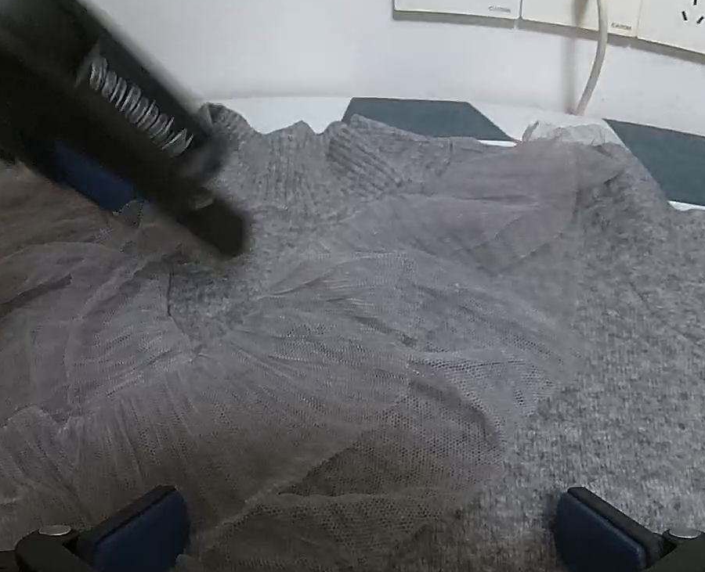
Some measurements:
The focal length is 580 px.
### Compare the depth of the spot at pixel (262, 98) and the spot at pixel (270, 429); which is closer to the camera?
The spot at pixel (270, 429), by the look of it.

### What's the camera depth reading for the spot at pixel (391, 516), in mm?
I'd estimate 144 mm.

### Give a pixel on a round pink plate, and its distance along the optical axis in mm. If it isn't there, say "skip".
skip

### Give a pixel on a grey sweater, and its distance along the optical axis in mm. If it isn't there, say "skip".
(675, 363), 185 mm

